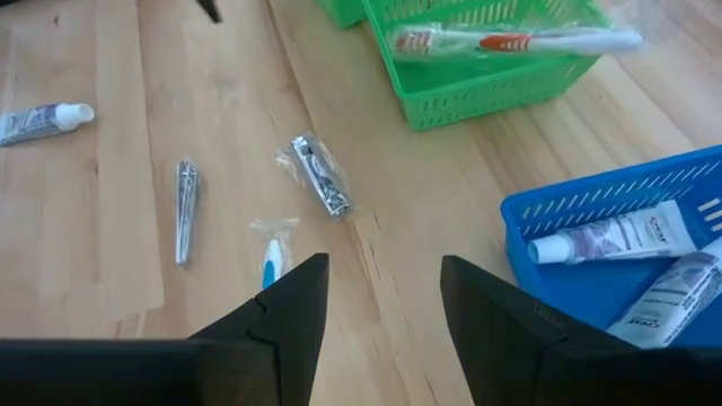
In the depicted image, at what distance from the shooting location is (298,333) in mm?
71

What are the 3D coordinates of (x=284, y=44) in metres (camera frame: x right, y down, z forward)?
(-0.069, -0.151, 0.344)

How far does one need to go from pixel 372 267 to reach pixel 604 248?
0.141 metres

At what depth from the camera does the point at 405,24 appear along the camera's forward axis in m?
0.305

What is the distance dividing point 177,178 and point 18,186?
0.153 meters

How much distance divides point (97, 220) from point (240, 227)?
119 mm

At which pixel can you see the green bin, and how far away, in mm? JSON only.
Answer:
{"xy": [474, 91], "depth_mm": 243}

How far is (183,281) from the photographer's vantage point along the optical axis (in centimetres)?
25.8

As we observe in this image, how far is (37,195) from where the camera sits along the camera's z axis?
0.988 feet

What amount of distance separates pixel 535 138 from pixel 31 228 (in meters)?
0.401

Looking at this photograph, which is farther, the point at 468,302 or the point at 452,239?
the point at 452,239

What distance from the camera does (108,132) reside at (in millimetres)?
322

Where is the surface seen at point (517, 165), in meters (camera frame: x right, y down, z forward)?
(0.117, -0.029, 0.269)

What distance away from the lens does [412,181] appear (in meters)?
0.272

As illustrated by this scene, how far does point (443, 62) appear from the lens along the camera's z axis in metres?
0.305

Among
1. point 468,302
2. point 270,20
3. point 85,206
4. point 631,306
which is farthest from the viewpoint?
point 270,20

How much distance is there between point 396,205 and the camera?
265mm

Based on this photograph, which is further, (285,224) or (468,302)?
(285,224)
